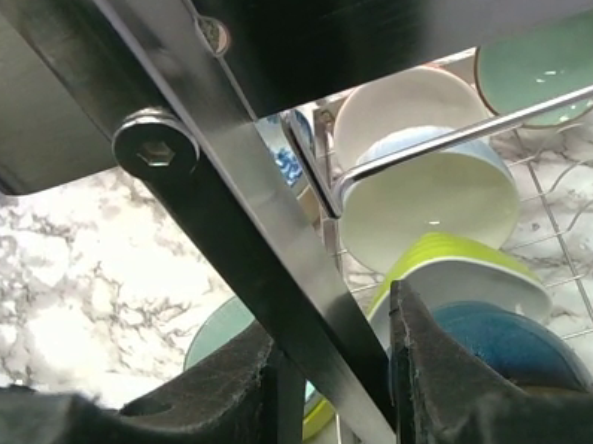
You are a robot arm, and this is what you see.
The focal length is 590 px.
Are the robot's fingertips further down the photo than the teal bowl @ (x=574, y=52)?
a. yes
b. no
a. yes
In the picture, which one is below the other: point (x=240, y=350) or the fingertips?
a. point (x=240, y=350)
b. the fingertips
a. point (x=240, y=350)
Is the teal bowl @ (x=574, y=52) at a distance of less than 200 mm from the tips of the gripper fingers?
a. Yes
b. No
b. No
